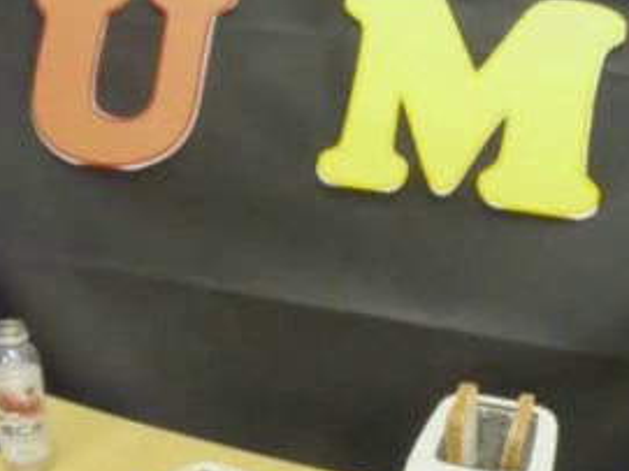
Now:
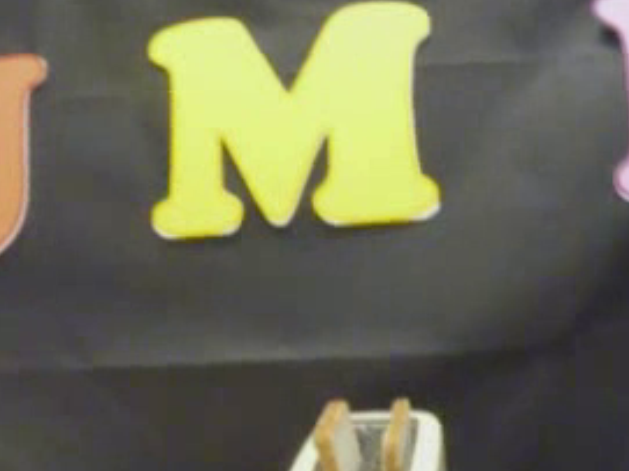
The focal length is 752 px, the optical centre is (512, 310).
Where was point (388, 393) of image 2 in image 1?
[512, 381]
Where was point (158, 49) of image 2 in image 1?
[355, 1]
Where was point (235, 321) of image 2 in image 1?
[376, 276]
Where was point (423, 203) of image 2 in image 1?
[582, 204]
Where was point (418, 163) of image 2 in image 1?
[586, 166]
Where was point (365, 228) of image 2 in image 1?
[521, 216]
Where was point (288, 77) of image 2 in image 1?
[479, 56]
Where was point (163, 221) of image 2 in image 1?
[327, 167]
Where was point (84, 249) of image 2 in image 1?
[242, 177]
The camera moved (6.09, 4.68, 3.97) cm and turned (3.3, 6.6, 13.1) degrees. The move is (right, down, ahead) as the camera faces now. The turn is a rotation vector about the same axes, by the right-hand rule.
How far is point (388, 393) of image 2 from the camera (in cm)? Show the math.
Match in image 1: (512, 381)
Lens distortion: too large to triangulate
Depth ≈ 88.1 cm
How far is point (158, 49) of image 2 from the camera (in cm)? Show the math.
Match in image 1: (355, 1)
Lens distortion: too large to triangulate
Depth ≈ 81.1 cm
